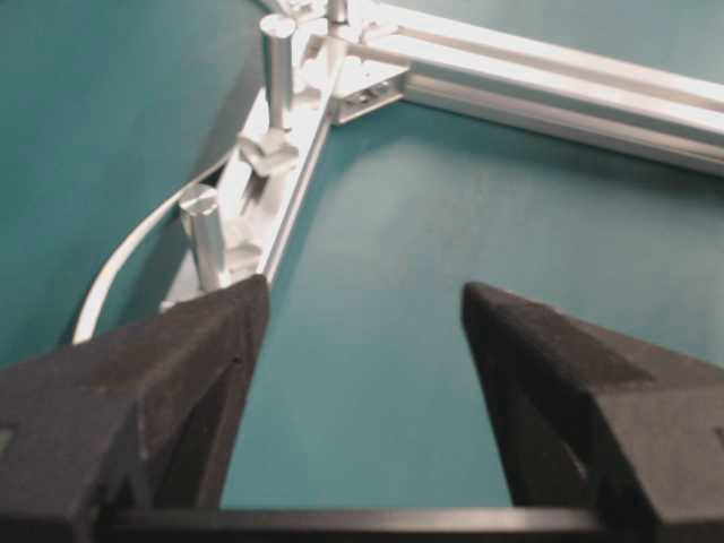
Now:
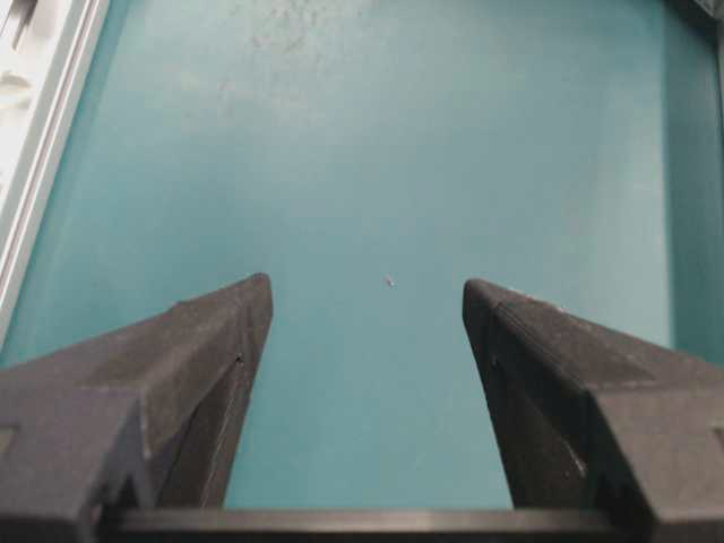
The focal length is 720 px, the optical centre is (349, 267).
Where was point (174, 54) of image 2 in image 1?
[358, 231]
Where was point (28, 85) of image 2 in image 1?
[260, 253]
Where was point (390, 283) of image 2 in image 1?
hidden
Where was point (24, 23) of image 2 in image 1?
[251, 197]
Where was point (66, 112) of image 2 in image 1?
[273, 273]
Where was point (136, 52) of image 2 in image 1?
[327, 226]
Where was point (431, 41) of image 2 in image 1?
[574, 239]
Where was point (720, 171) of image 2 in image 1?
out of view
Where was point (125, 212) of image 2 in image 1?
[312, 362]
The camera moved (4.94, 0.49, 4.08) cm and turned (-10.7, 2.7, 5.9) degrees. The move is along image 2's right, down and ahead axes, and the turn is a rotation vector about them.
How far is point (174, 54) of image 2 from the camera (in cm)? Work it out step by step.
In image 1: (358, 231)
Lens distortion: small
With the camera's turn undone = (358, 231) rotated by (10.7, -2.7, -5.9) degrees = (313, 94)
Disparity in x = 313 - 174 = 139 px
Pixels from centre = 313 - 349 = -36 px
Depth = (focal length × move right - pixels from centre × move ahead) / disparity = (720 × 4.94 - (-36) × 4.08) / 139 = (3556.8 - (-146.88)) / 139 = 3703.68 / 139 = 26.6 cm
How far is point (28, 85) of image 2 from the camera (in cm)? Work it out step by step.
In image 1: (260, 253)
Lens distortion: small
With the camera's turn undone = (260, 253) rotated by (10.7, -2.7, -5.9) degrees = (215, 127)
Disparity in x = 215 - 28 = 187 px
Pixels from centre = 215 - 349 = -134 px
Depth = (focal length × move right - pixels from centre × move ahead) / disparity = (720 × 4.94 - (-134) × 4.08) / 187 = (3556.8 - (-546.72)) / 187 = 4103.52 / 187 = 21.9 cm
